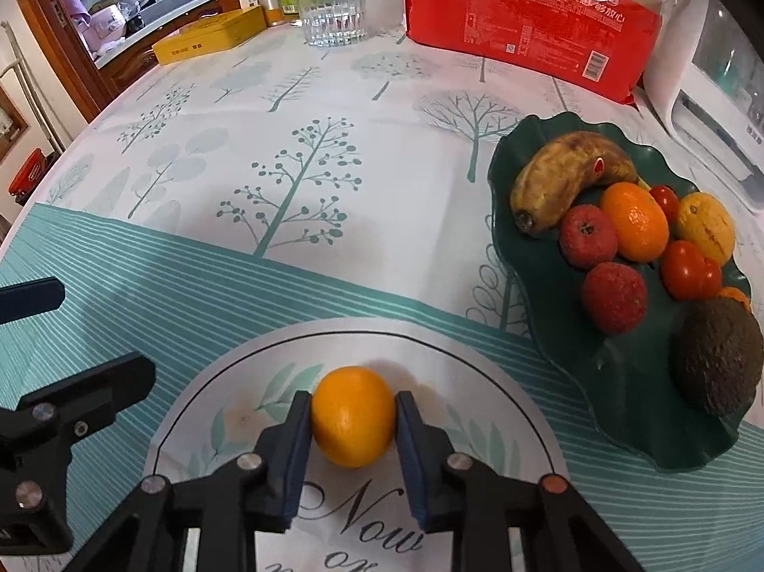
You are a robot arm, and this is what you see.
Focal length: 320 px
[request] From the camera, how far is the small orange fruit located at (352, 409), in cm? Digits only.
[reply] 10
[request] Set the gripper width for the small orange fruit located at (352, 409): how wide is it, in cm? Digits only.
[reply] 3
